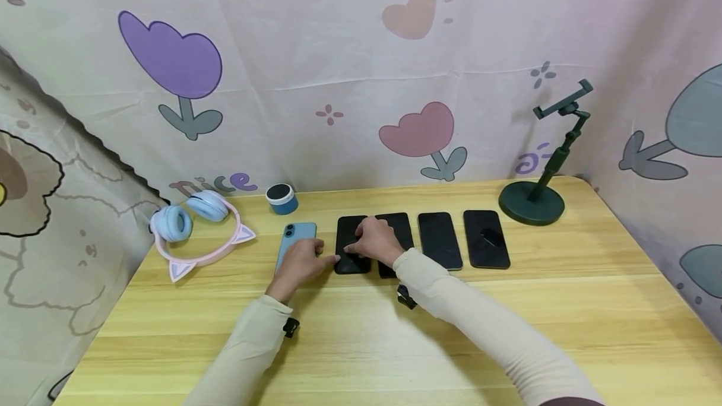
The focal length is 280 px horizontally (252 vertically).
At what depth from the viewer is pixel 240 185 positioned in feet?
2.224

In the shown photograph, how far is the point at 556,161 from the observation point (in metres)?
0.484

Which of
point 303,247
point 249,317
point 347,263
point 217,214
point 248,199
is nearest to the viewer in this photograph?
point 249,317

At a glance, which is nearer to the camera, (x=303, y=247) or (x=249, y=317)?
(x=249, y=317)

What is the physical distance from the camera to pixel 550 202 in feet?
1.854

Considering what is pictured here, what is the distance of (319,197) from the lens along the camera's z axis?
0.681m

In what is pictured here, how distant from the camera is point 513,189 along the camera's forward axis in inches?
24.26

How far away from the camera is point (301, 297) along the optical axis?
1.642 ft

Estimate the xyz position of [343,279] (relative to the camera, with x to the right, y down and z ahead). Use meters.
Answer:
(-0.033, 0.161, 0.525)

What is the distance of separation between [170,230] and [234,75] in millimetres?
369

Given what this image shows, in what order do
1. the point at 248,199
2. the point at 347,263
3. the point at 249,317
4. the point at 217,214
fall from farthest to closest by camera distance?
the point at 248,199
the point at 217,214
the point at 347,263
the point at 249,317

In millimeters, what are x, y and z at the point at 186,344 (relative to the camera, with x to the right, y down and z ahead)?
(-290, 262, 467)

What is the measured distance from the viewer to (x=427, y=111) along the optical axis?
519 millimetres

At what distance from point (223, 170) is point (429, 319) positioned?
0.554 m

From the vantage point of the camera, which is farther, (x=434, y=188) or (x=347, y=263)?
(x=434, y=188)

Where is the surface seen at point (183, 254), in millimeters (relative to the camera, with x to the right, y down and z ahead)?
(-367, 118, 580)

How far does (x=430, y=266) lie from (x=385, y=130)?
311 millimetres

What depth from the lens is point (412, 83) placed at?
1.566ft

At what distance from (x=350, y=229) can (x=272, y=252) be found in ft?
0.559

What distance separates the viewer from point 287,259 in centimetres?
46.2

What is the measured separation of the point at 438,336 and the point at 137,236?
24.92 inches

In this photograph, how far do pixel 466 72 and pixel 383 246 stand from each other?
358 millimetres

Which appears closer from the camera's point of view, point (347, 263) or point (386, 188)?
point (347, 263)
